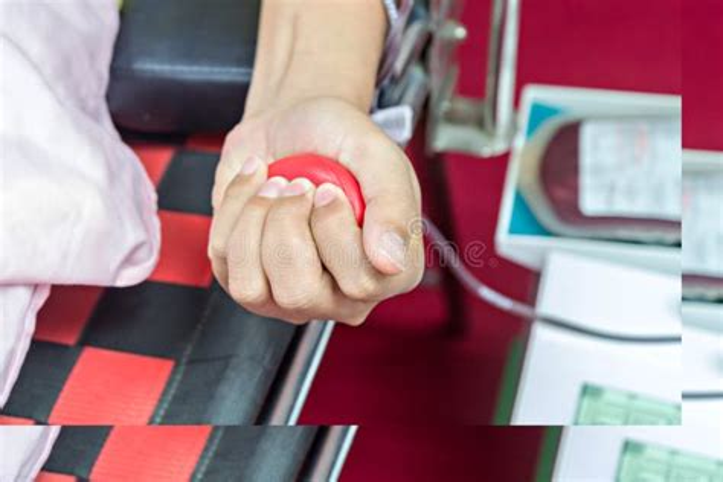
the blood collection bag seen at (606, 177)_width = 12 cm
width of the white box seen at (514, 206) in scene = 15 cm
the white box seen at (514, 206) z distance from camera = 103 cm
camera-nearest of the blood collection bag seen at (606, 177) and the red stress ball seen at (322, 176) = the red stress ball
